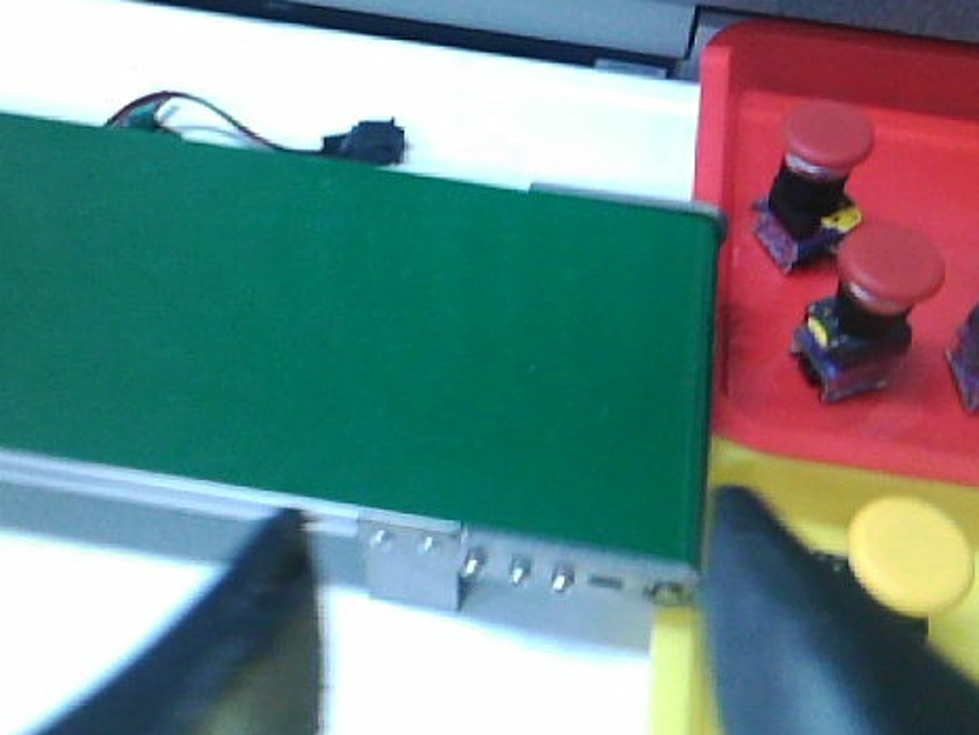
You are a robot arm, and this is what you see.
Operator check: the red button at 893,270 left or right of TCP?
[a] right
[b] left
a
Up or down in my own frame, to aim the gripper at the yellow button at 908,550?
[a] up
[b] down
b
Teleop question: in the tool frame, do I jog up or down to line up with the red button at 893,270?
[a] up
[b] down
b
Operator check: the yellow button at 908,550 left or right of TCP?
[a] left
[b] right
b
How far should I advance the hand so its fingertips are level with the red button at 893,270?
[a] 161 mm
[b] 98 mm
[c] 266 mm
c
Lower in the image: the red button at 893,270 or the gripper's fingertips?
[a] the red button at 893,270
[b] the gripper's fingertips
b
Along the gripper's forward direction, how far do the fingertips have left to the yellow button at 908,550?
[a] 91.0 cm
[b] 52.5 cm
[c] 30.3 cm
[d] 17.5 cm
d
